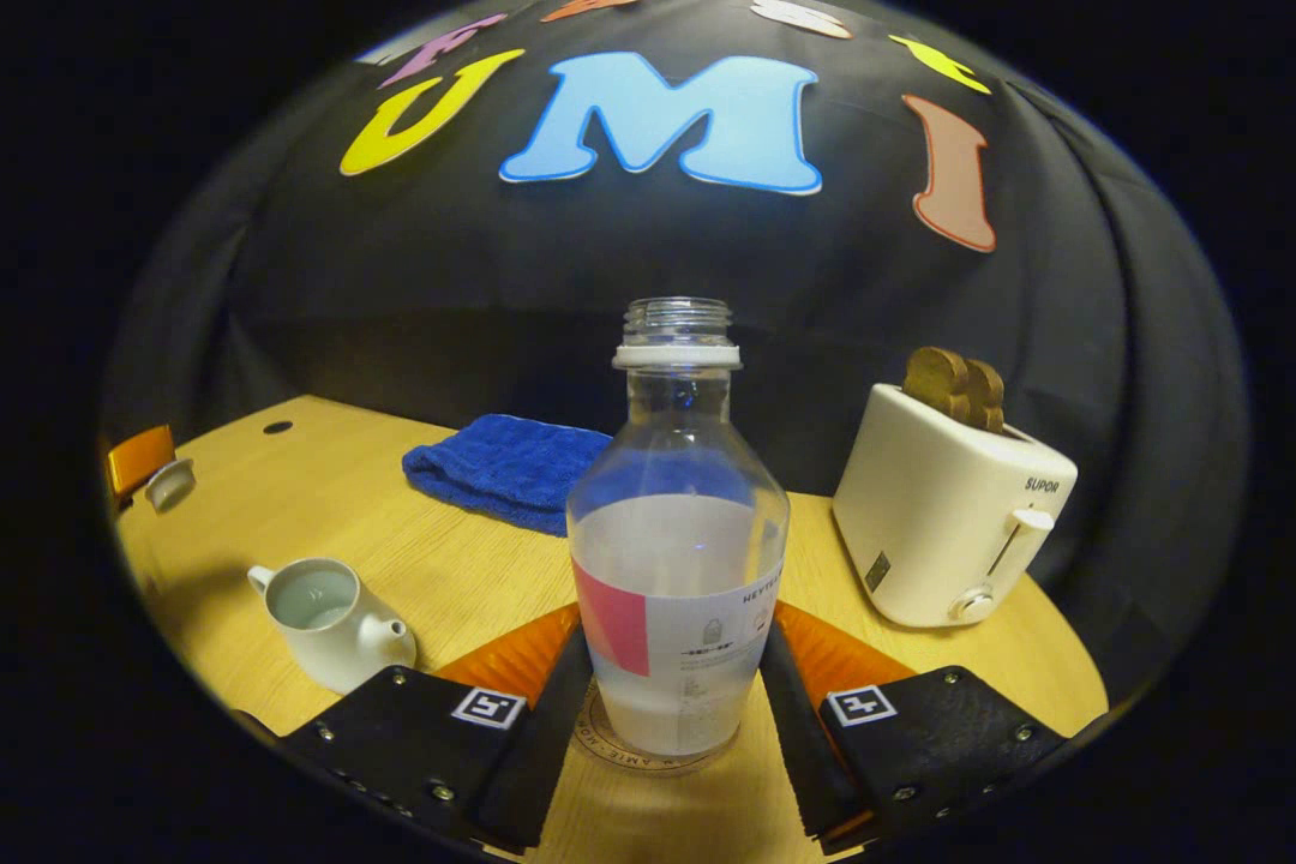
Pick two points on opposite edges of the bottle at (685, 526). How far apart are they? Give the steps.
Real size ≈ 5.4 cm
Endpoints: (568, 526), (786, 526)
Apparent size = 786 − 568 = 218 px
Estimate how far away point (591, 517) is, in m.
0.087
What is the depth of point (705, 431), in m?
0.092
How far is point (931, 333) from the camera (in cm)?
33.3
